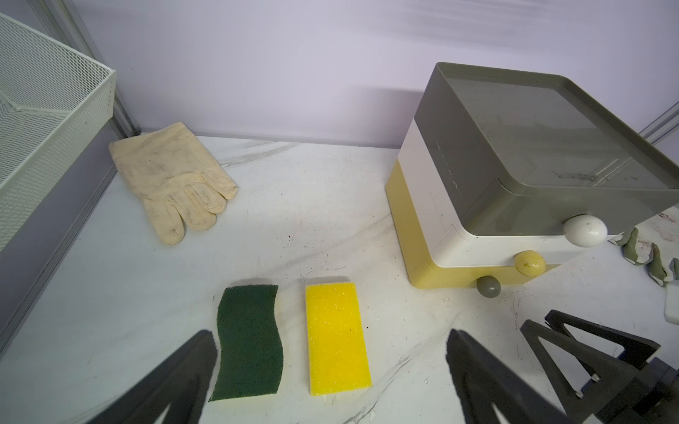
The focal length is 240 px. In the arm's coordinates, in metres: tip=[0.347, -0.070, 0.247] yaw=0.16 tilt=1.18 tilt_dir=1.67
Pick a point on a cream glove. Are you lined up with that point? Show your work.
Cream glove: at (180, 183)
Going straight down, the gripper lands at: (307, 395)
Error right in the picture ≈ -0.232 m
Error up in the picture ≈ 0.269 m
Picture right, in the arm's axes = (cos(yaw), sin(yaw)) = (cos(0.16), sin(0.16)) = (0.987, 0.159)
Picture up, in the arm's axes = (-sin(yaw), cos(yaw)) = (-0.159, 0.987)
Move = error right × picture right + error up × picture up = -0.232 × (0.987, 0.159) + 0.269 × (-0.159, 0.987) = (-0.272, 0.229) m
Goal = tip + move = (0.347, -0.070) + (-0.272, 0.229) = (0.075, 0.159) m
Length of the move = √((-0.272)² + 0.229²) = 0.356 m
Lined up (within 0.02 m)? 0.356 ≥ 0.02, so no
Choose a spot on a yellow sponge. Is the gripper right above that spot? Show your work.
Yellow sponge: at (338, 358)
Going straight down, the gripper lands at: (307, 395)
Error right in the picture ≈ 0.032 m
Error up in the picture ≈ 0.031 m
Picture right, in the arm's axes = (cos(yaw), sin(yaw)) = (cos(0.16), sin(0.16)) = (0.987, 0.159)
Picture up, in the arm's axes = (-sin(yaw), cos(yaw)) = (-0.159, 0.987)
Move = error right × picture right + error up × picture up = 0.032 × (0.987, 0.159) + 0.031 × (-0.159, 0.987) = (0.027, 0.036) m
Goal = tip + move = (0.347, -0.070) + (0.027, 0.036) = (0.374, -0.034) m
Length of the move = √(0.027² + 0.036²) = 0.045 m
Lined up (within 0.02 m)? 0.045 ≥ 0.02, so no
